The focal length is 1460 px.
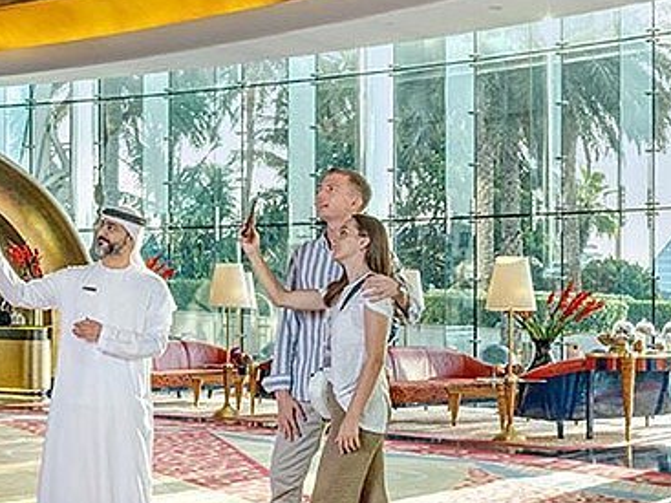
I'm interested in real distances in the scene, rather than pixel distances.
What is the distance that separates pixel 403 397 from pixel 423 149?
7008 millimetres

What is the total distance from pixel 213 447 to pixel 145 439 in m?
5.41

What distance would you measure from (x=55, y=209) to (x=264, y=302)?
425 cm

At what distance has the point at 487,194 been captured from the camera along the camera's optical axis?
62.2 feet

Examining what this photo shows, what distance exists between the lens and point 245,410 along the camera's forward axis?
15.8m

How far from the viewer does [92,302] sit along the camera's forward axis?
613cm

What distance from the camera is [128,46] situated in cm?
1532

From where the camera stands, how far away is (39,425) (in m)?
13.6

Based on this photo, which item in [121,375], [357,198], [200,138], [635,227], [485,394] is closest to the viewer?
[357,198]

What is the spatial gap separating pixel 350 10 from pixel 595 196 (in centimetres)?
593

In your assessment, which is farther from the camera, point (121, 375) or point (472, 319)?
point (472, 319)

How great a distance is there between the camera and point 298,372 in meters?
5.37

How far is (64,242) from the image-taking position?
18.2m

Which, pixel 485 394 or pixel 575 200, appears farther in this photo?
pixel 575 200

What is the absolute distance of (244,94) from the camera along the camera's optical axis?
21312mm

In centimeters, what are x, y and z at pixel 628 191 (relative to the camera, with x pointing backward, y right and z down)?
(-1783, 361, -75)

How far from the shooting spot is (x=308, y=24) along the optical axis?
13.8 m

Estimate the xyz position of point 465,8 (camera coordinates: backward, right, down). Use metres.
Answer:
(-13.20, 1.18, -2.20)

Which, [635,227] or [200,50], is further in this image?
[635,227]

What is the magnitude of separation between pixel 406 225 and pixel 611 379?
7.27 meters

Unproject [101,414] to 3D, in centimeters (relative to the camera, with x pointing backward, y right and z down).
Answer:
(-603, -96, 67)

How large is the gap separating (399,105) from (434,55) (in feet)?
2.81

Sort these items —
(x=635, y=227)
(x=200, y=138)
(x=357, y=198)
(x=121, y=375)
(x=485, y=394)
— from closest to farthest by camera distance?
(x=357, y=198) → (x=121, y=375) → (x=485, y=394) → (x=635, y=227) → (x=200, y=138)
